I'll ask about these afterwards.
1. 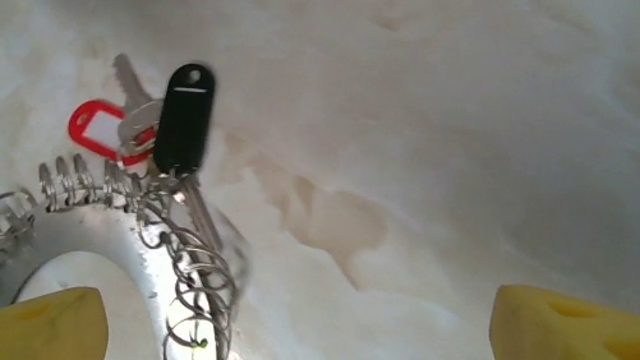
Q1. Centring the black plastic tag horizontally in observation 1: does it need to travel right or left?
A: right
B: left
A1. A

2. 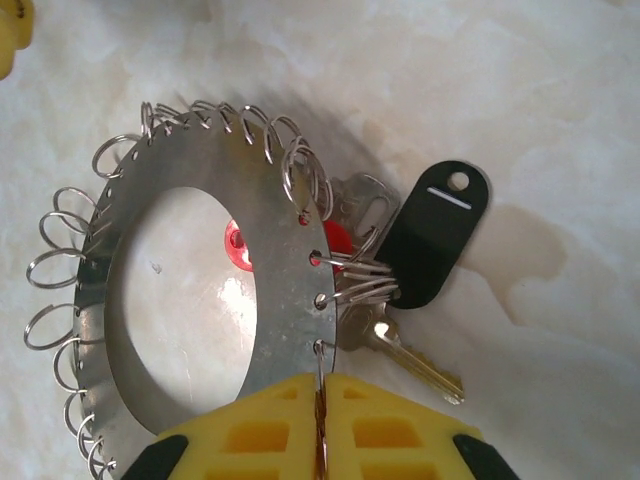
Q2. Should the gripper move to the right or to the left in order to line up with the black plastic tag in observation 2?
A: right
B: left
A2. A

